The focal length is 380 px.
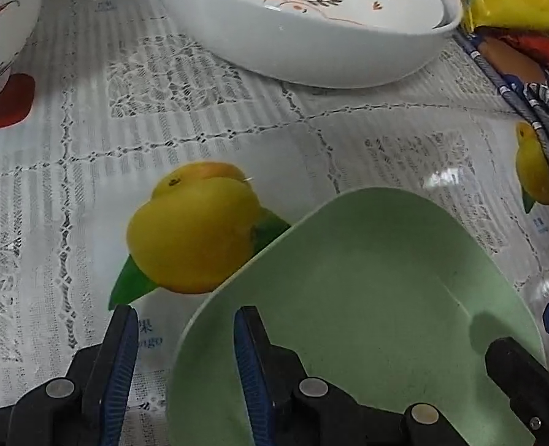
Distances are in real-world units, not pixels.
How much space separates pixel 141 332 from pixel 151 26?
0.663 feet

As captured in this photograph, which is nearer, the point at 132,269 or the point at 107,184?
the point at 132,269

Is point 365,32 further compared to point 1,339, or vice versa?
point 365,32

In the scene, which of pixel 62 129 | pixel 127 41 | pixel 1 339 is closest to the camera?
pixel 1 339

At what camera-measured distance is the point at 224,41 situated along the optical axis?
16.5cm

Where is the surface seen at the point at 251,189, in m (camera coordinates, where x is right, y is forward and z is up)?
(-0.010, 0.164, 0.015)

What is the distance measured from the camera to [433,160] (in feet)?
0.675

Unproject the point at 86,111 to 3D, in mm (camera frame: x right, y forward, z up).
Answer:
(-99, 179, 61)

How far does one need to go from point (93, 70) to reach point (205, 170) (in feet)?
0.342

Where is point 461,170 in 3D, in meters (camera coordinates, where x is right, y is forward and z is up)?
(0.116, 0.209, 0.031)

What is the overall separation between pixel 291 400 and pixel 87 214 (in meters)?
0.121

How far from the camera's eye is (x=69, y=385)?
0.226 feet

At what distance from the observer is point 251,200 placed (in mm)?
160

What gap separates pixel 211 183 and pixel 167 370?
8.0cm

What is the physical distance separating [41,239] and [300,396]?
12.8 centimetres

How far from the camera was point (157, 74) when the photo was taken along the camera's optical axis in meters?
0.200

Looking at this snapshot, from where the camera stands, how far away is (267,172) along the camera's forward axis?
0.577ft

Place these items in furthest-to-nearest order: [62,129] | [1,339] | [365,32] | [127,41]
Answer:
[127,41]
[62,129]
[365,32]
[1,339]

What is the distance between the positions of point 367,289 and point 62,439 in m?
0.122

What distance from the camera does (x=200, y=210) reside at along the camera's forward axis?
154 millimetres

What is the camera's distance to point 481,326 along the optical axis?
0.150 m

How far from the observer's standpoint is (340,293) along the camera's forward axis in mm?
146

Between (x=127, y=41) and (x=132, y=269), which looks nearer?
(x=132, y=269)
